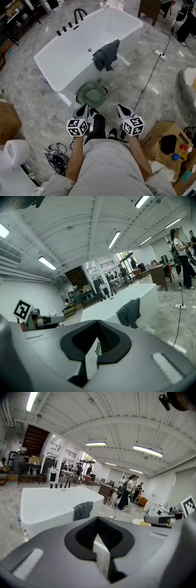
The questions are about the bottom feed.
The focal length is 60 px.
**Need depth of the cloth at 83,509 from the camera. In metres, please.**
roughly 0.70 meters

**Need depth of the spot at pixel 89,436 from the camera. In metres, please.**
roughly 2.19 meters

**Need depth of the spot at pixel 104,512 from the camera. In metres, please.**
roughly 1.75 meters

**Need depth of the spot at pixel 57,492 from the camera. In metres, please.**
roughly 0.96 meters

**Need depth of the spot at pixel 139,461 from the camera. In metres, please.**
roughly 3.06 meters

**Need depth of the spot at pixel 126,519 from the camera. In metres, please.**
roughly 1.70 meters

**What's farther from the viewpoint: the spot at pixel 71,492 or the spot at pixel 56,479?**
the spot at pixel 56,479

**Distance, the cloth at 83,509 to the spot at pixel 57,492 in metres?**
roughly 0.66 meters

